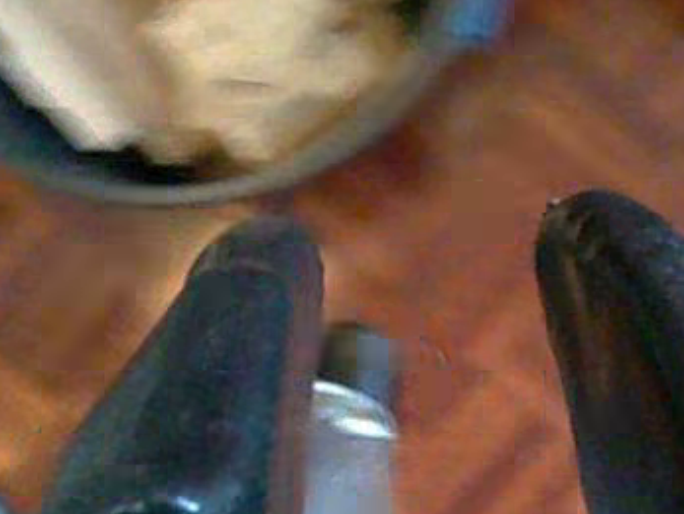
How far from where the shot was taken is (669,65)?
2.218 feet

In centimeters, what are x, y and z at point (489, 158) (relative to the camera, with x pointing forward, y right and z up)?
(65.9, 12.2, 8.0)

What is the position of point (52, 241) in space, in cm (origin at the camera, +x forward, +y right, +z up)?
(64.6, -22.3, 1.0)

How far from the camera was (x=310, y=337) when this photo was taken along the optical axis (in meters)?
0.080

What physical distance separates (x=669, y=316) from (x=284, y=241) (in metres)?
0.039

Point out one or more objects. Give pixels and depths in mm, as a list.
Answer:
- bin (205,26): 513 mm

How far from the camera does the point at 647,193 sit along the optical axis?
0.668 m

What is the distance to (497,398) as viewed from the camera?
647mm

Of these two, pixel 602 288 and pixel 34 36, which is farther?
pixel 34 36

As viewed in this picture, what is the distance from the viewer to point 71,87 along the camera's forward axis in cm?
48.1

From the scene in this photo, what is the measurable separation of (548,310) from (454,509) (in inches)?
22.96

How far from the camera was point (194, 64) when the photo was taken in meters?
0.507

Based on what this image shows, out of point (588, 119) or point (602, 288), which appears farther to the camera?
point (588, 119)

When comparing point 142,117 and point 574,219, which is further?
point 142,117

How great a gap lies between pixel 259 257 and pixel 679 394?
0.133 feet

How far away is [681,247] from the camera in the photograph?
0.243ft

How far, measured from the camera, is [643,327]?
6.6 cm

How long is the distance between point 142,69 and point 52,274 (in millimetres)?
220
